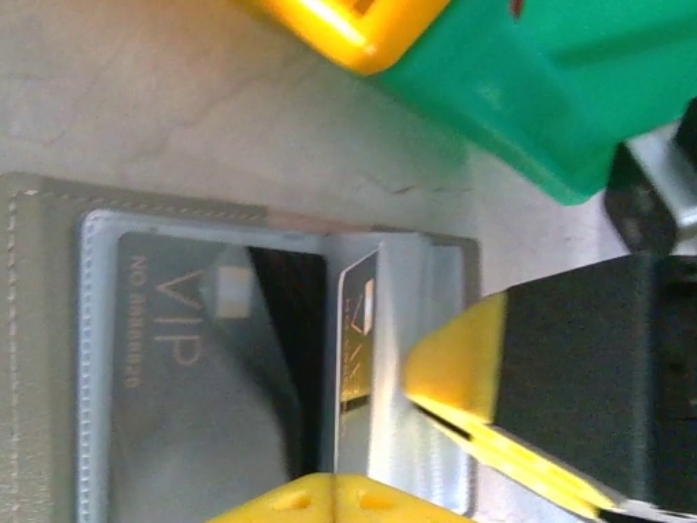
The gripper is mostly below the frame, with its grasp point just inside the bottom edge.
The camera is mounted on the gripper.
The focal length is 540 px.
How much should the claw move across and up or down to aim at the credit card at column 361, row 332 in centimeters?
0.8 centimetres right, 0.4 centimetres up
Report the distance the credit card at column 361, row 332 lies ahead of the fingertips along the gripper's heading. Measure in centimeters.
5.4 centimetres
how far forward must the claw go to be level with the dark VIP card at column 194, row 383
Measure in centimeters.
2.4 centimetres
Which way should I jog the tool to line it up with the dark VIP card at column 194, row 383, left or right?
left
